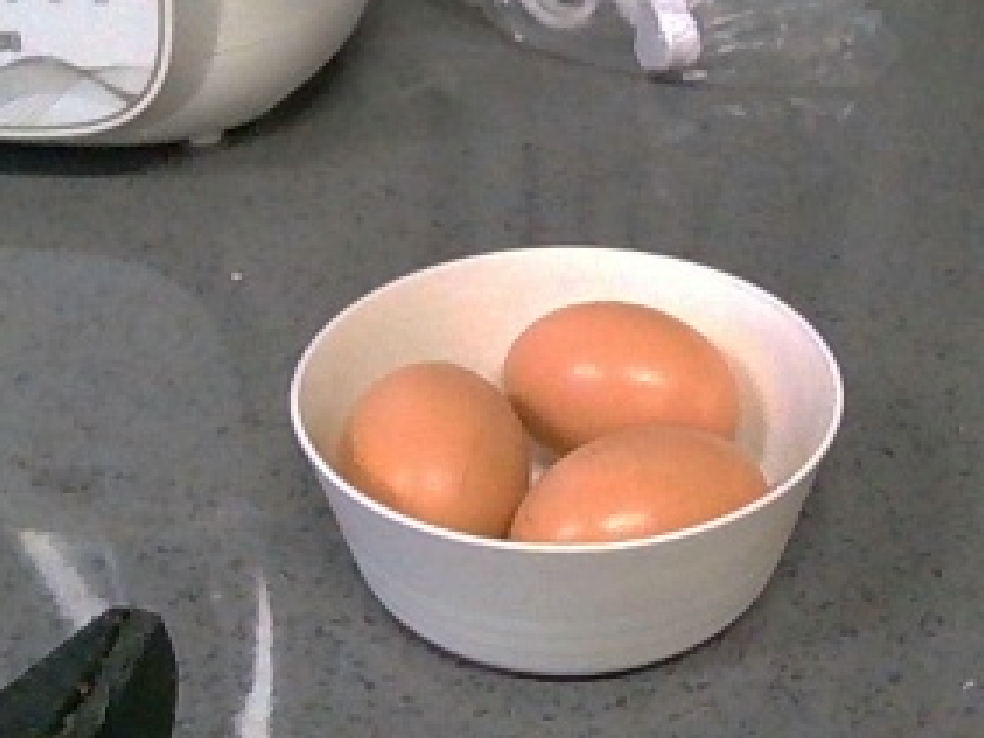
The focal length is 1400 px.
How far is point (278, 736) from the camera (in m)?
0.273
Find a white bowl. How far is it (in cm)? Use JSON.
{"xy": [492, 599], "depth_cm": 26.5}
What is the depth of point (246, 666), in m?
0.290
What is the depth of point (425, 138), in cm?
53.3
